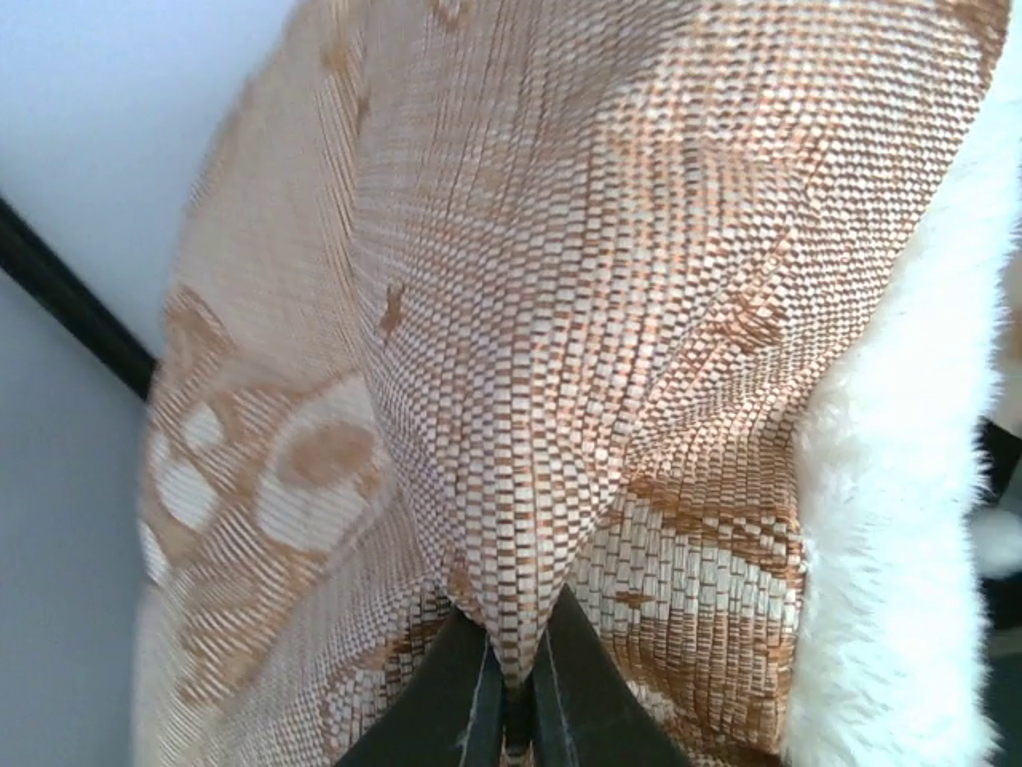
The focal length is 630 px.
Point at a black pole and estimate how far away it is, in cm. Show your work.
Location: (29, 262)
Edge pixels: (54, 316), (85, 286)
Size in pixels = √((85 − 54)² + (316 − 286)²) = 43 px
Physical size ≈ 3.7 cm
Depth = focal length × physical size ÷ size in pixels = 630 × 3.7 ÷ 43 = 54.2 cm
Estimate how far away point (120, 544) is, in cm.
59.5
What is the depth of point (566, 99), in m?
0.089
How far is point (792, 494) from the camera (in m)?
0.100
